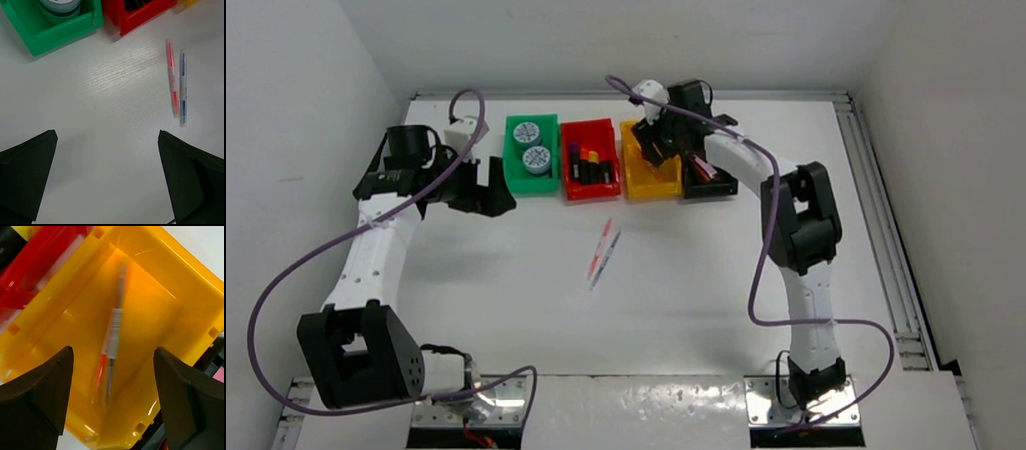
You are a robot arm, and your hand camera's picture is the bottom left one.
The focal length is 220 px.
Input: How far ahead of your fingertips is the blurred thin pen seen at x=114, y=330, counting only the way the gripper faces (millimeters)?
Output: 54 millimeters
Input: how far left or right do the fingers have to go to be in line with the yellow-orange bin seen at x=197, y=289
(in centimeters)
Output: right: 6.9 centimeters
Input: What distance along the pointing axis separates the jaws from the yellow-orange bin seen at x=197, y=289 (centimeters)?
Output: 5.4 centimeters
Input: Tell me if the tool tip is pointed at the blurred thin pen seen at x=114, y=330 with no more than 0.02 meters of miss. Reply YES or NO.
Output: NO
